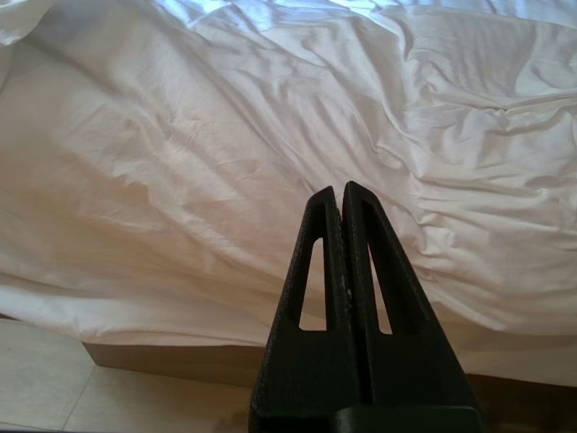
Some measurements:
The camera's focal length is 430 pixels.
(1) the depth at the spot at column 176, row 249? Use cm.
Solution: The spot at column 176, row 249 sits about 44.6 cm away.
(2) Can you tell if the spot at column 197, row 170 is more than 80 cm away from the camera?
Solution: no
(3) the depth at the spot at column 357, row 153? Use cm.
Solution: The depth is 41.7 cm.
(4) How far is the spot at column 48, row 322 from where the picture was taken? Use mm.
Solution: Its depth is about 608 mm.
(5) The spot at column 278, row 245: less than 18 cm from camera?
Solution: no
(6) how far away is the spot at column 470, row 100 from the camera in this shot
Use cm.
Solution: The camera is 45.7 cm from the spot at column 470, row 100.
